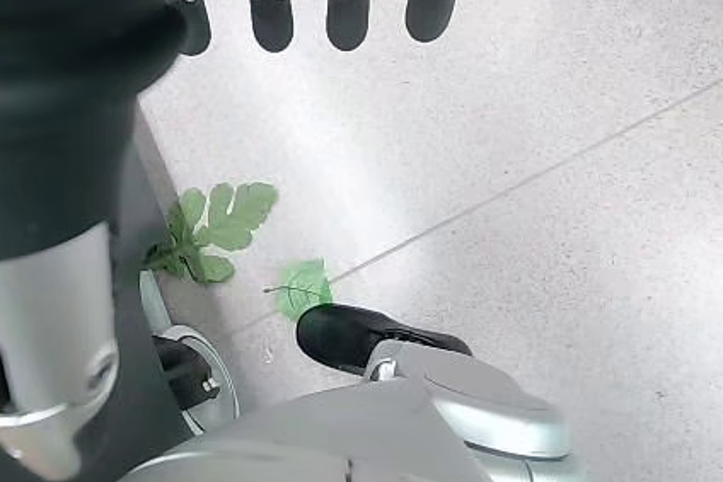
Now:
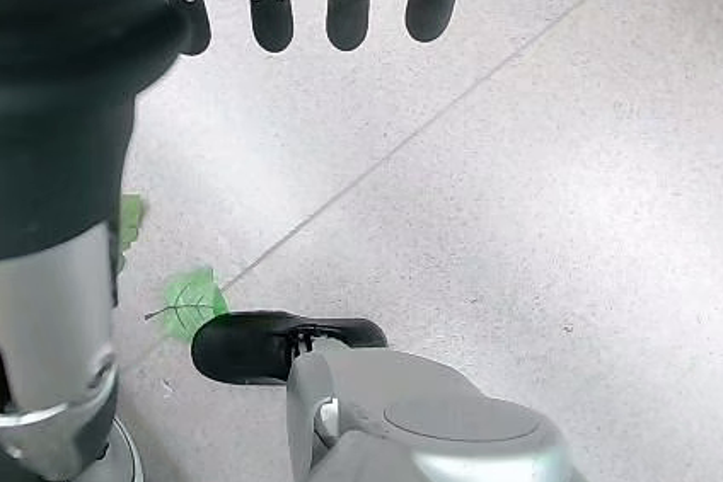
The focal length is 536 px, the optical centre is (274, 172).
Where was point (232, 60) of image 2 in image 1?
[373, 81]
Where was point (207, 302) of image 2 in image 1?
[315, 290]
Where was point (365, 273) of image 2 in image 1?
[464, 296]
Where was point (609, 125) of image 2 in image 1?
out of view
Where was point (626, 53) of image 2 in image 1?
out of view
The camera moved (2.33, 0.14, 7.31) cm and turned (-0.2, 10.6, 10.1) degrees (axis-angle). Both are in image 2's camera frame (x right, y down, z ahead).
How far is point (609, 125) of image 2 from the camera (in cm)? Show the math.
In image 1: out of view, so can't triangulate
Depth: about 54.9 cm
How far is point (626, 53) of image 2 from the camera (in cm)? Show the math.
In image 1: out of view, so can't triangulate
Depth: about 55.8 cm
